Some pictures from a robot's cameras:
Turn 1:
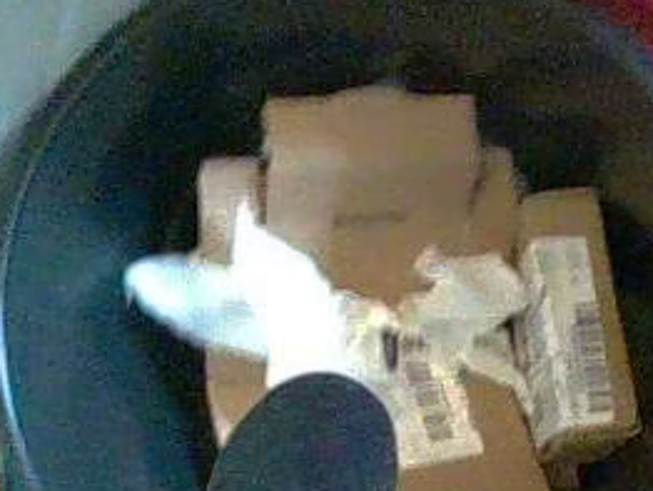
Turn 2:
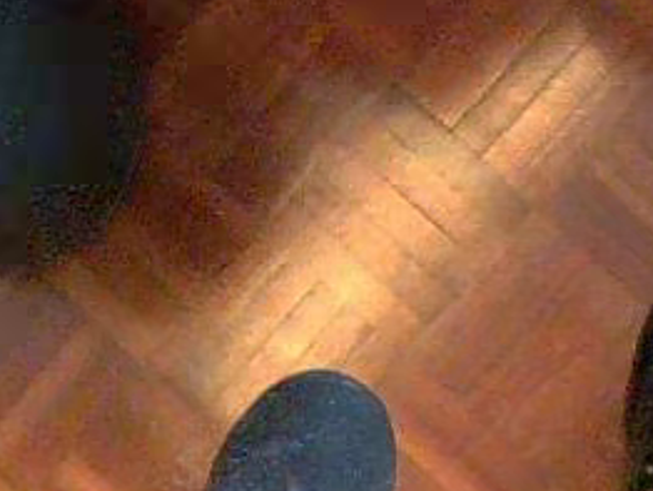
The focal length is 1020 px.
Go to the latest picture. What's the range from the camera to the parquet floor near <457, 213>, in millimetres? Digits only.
647
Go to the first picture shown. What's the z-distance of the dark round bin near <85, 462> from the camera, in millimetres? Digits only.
405
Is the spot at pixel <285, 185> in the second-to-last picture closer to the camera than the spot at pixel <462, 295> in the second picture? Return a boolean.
True
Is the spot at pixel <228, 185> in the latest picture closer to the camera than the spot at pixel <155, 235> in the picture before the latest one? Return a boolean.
False
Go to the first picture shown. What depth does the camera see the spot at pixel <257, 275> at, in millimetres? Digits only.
454
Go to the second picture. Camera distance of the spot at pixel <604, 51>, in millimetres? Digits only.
631
